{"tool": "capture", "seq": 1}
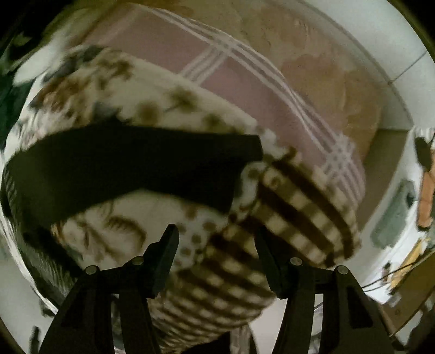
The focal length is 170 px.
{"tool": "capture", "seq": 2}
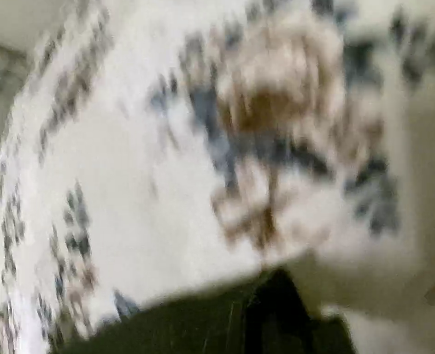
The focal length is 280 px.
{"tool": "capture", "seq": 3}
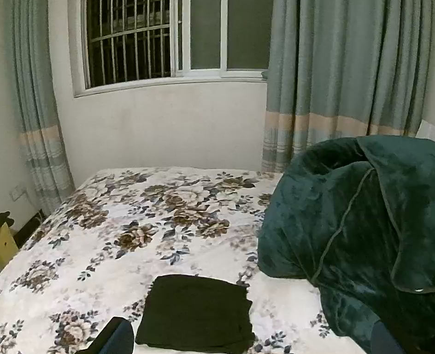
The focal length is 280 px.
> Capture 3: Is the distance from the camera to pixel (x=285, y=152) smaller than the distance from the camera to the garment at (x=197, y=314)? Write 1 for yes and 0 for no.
0
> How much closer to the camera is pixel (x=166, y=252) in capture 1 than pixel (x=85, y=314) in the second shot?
18.0 cm
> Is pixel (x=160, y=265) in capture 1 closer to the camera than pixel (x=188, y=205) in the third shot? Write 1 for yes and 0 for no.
1
